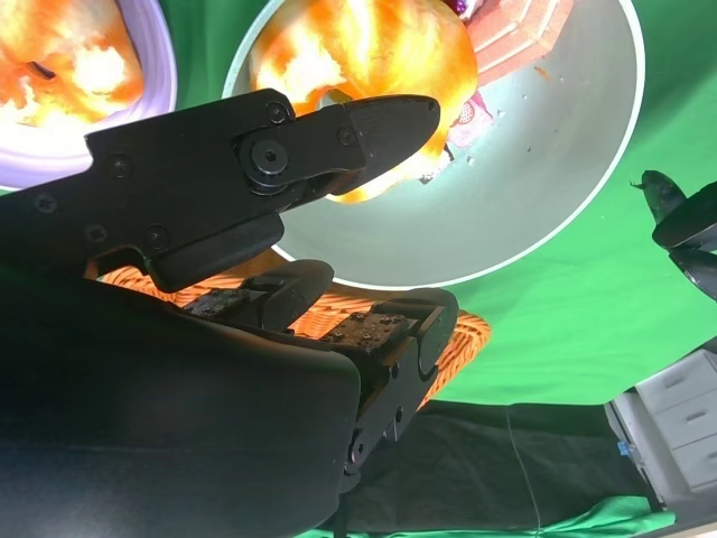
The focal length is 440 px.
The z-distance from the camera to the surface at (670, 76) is 29 cm.
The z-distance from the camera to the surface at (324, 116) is 9 cm.
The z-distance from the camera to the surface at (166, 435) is 5 cm.
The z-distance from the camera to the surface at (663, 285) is 46 cm.
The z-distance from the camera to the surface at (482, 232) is 31 cm.
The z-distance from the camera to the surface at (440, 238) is 32 cm.
